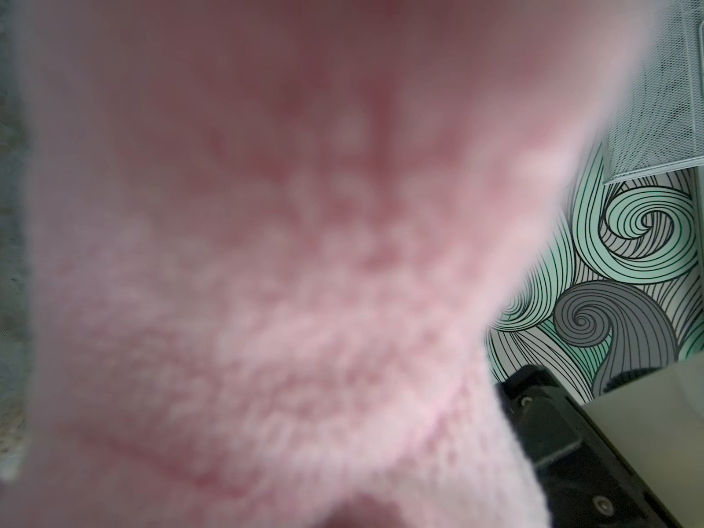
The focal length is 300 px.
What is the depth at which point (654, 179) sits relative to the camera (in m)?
0.573

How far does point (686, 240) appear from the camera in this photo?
1.821ft

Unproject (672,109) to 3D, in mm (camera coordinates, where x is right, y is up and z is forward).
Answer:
(520, 235, 516)

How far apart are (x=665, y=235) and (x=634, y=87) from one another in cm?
25.1

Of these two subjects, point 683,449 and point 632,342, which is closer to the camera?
point 683,449

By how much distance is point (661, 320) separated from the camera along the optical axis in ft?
1.883

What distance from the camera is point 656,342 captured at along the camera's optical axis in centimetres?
57.8

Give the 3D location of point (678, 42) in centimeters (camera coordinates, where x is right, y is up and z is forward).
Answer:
(52.4, 33.4, 51.5)

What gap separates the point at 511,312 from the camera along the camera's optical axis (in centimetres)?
70.0

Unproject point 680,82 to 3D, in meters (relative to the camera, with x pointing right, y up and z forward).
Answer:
(0.530, 0.275, 0.514)

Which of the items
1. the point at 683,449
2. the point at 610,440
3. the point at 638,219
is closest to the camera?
the point at 683,449

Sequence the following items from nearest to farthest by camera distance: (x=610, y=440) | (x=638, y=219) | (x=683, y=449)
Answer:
(x=683, y=449), (x=610, y=440), (x=638, y=219)

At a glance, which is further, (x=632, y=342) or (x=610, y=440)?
(x=632, y=342)

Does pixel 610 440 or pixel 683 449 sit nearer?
pixel 683 449

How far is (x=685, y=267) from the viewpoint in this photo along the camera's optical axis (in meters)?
0.557

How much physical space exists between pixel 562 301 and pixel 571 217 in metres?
0.164

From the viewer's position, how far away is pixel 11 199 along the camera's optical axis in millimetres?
120

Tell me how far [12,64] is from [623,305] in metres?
0.842

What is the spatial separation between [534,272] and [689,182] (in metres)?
0.269

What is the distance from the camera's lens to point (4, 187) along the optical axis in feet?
0.391

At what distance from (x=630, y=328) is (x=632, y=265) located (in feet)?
0.373

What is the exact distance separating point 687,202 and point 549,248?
8.21 inches

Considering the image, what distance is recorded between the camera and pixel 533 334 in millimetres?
679
